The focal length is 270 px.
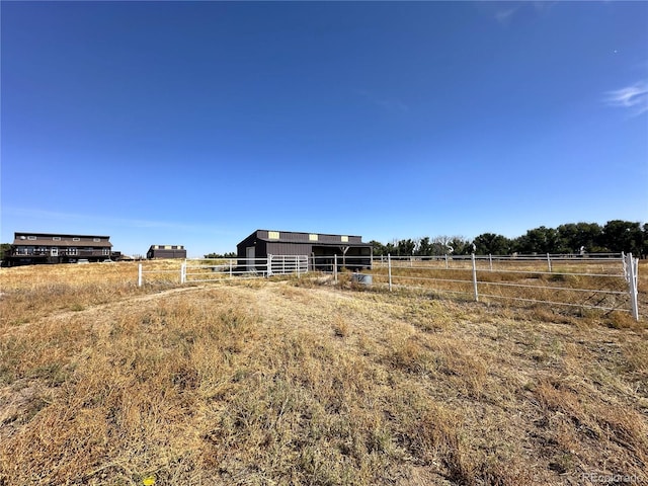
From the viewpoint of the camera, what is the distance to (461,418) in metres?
2.68

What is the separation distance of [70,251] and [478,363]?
68201 millimetres

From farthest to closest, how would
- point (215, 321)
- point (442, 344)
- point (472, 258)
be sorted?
point (472, 258), point (215, 321), point (442, 344)

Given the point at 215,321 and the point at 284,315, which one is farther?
the point at 284,315

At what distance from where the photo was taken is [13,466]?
1981mm

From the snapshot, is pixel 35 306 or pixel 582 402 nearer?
pixel 582 402

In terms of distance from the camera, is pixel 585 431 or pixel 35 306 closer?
pixel 585 431

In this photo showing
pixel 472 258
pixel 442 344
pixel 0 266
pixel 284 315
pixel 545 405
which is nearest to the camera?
pixel 545 405

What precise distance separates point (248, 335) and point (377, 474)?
3501 mm

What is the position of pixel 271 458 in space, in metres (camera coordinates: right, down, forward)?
(-0.43, 1.76, 2.21)

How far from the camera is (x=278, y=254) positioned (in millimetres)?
21469

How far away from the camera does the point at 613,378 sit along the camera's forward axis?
344cm

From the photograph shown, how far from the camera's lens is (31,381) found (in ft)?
11.2

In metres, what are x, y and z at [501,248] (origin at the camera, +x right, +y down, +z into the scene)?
(32.18, 1.01, 48.84)

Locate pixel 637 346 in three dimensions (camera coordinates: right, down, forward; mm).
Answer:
(5083, 1683, 4375)

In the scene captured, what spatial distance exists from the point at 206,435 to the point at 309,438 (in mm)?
944

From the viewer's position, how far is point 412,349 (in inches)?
169

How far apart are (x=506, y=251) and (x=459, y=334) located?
52.7 meters

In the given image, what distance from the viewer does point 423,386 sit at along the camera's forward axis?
132 inches

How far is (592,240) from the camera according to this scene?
45625mm

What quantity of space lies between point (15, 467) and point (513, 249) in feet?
198

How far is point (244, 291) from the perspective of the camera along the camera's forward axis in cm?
1073

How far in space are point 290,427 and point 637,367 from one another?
186 inches
